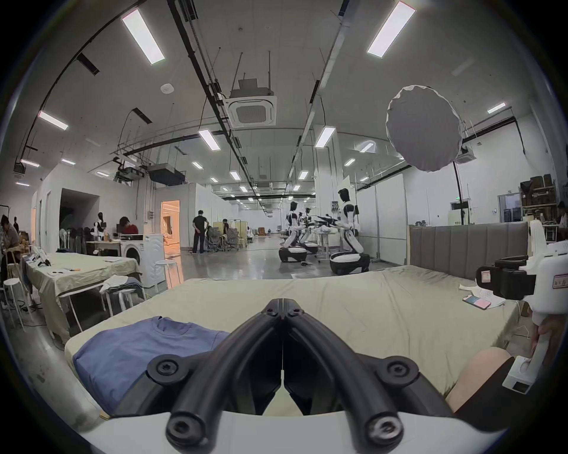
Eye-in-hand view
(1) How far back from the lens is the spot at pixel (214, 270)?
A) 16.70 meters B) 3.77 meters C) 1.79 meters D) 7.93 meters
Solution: B)
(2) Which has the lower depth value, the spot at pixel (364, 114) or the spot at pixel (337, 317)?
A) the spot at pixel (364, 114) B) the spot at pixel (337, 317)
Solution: B)
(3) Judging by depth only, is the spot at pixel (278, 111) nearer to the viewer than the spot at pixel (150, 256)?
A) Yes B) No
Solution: B)
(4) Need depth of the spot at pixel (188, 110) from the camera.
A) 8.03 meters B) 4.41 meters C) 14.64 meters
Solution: B)
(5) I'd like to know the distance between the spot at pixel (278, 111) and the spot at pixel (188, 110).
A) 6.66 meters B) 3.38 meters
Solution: B)
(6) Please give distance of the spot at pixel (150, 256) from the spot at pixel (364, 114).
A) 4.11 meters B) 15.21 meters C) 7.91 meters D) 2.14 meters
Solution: C)
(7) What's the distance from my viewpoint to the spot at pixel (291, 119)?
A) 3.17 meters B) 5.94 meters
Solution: B)
